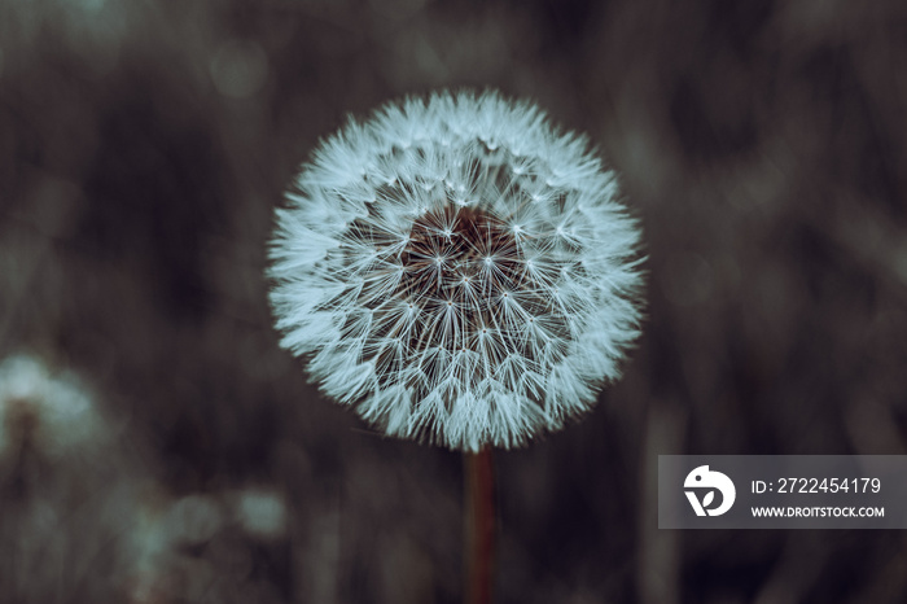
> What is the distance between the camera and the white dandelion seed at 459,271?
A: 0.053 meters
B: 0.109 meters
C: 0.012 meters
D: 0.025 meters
B
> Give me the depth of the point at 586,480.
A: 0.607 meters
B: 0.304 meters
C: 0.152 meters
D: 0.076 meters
C
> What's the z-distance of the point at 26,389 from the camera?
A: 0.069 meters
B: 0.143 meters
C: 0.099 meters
B
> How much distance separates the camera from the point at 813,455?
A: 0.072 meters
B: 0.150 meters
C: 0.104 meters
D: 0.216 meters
B
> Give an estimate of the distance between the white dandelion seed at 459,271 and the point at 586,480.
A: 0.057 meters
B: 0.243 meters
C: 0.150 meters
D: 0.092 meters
A
